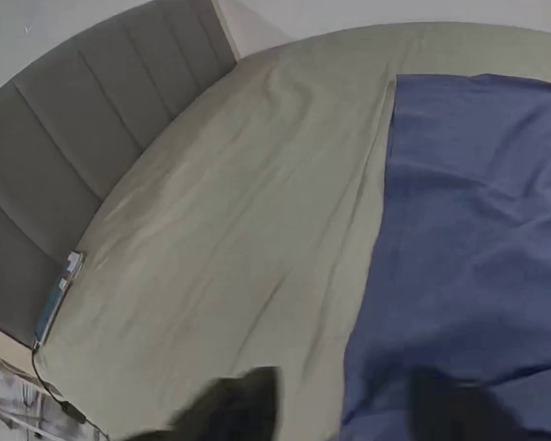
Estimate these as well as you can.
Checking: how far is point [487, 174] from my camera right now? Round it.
8 in
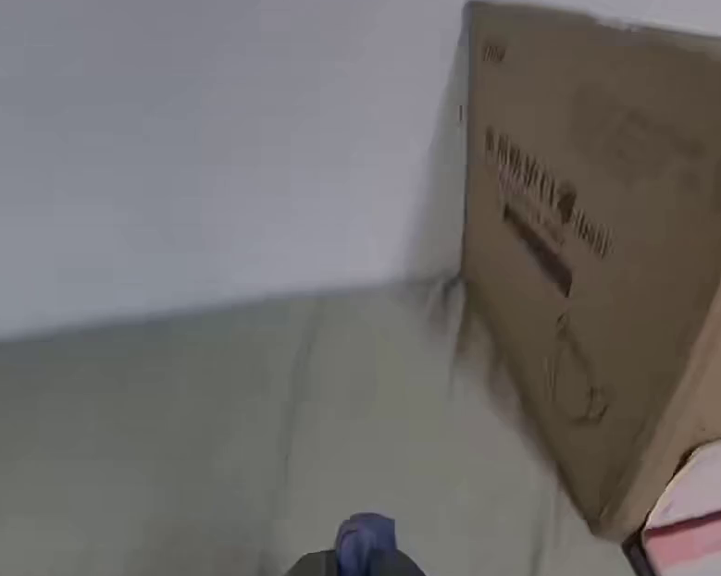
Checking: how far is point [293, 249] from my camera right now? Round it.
37 in
